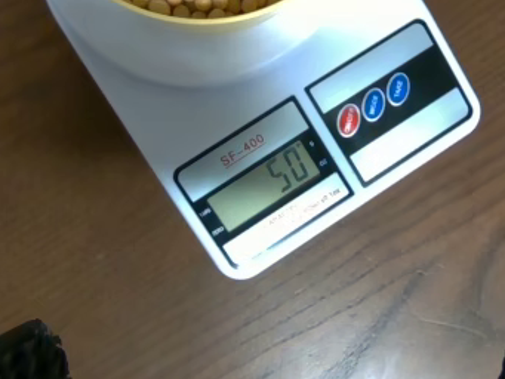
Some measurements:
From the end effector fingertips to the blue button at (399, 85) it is 16.7 centimetres.
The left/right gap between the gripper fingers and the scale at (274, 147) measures 0.5 centimetres left.
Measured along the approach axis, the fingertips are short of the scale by 13.8 centimetres.
